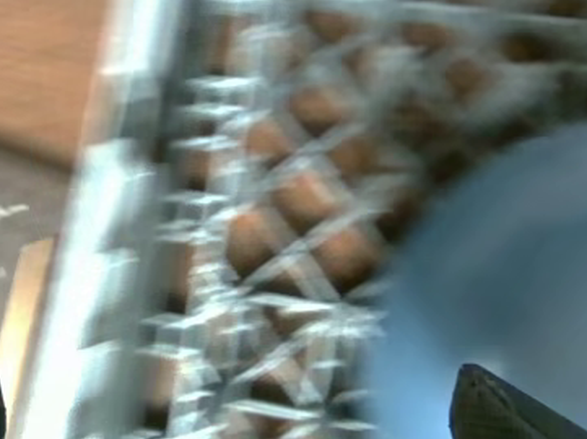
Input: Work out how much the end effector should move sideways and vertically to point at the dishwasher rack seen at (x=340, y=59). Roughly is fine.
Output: Right 6 cm, then up 3 cm
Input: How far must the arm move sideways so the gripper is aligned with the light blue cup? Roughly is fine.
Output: Right 11 cm
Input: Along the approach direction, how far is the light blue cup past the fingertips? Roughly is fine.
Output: Approximately 7 cm
